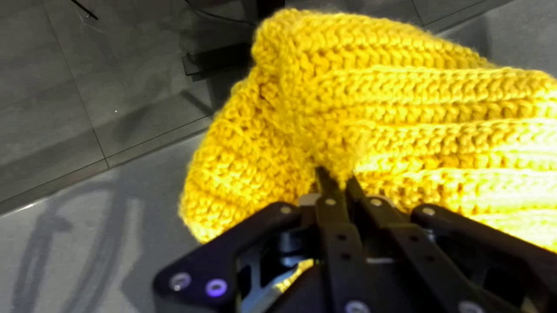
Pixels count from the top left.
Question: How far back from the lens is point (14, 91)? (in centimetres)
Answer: 111.3 centimetres

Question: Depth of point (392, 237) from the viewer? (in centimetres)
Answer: 9.9 centimetres

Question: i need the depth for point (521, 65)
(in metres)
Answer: 0.192 metres

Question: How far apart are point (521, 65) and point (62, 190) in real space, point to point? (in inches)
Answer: 11.4 inches

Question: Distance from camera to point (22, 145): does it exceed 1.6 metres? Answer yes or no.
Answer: No

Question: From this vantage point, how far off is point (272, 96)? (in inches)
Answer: 6.7 inches

